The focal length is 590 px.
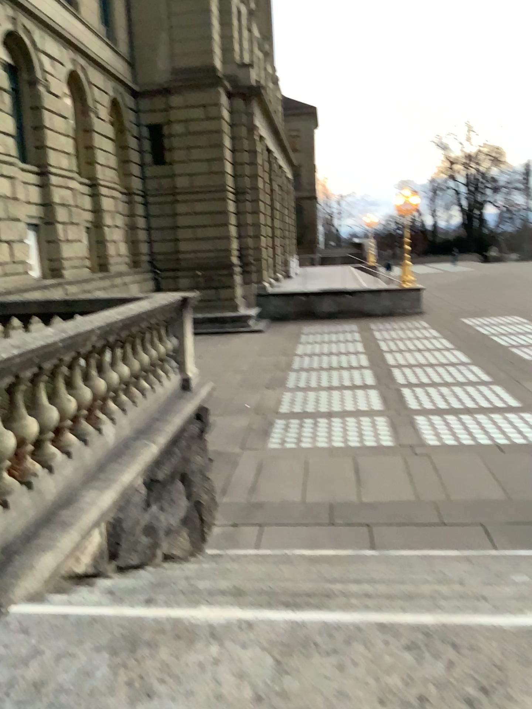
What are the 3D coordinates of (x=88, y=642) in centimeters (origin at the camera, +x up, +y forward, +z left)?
(-120, 238, 71)

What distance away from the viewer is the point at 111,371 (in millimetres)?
4781

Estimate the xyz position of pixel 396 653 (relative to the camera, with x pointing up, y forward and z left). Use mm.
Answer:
(-1158, 2219, -496)

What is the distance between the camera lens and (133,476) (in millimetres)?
4426

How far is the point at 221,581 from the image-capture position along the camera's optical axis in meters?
3.81

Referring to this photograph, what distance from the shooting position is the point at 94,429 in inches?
173

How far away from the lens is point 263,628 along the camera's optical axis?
240 centimetres

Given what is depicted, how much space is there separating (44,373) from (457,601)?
2808 millimetres

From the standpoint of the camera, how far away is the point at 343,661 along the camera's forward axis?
2.18 m

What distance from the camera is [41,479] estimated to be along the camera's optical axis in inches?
141

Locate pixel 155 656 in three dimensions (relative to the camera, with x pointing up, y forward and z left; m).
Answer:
(-1.21, 2.29, 0.43)

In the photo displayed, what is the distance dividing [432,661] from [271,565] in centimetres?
221

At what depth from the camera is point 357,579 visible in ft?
12.7

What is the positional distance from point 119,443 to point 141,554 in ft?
2.85

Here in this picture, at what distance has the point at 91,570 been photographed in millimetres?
3715
